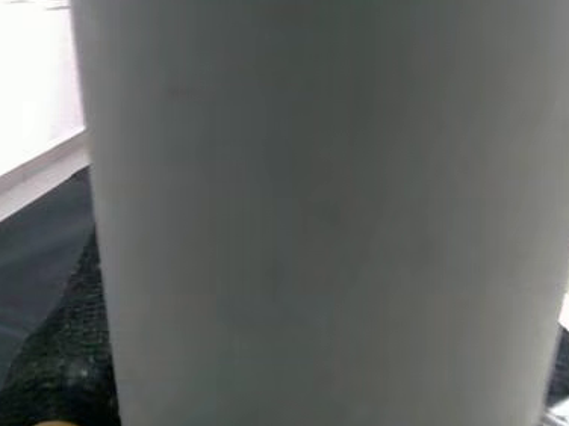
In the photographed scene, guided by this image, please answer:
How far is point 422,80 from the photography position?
0.148 ft

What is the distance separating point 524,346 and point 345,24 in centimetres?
3.6

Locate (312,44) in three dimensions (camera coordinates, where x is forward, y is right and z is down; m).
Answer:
(0.043, 0.002, -0.012)

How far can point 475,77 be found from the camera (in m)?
0.046

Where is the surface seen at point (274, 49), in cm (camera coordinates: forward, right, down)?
(4.3, -0.1, -1.2)

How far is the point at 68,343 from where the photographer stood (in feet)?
0.222

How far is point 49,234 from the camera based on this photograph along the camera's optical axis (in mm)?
477

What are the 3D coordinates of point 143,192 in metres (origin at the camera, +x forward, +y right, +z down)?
(0.051, -0.012, -0.002)

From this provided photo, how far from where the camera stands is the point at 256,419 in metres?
0.058

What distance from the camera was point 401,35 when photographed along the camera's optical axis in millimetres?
43

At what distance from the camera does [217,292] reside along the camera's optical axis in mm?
52

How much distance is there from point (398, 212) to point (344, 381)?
17 mm

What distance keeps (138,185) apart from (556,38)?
35 mm

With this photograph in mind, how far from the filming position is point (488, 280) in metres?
0.054

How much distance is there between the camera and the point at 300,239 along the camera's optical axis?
0.166 ft

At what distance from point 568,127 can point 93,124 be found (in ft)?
0.130

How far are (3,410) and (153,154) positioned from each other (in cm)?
3.6
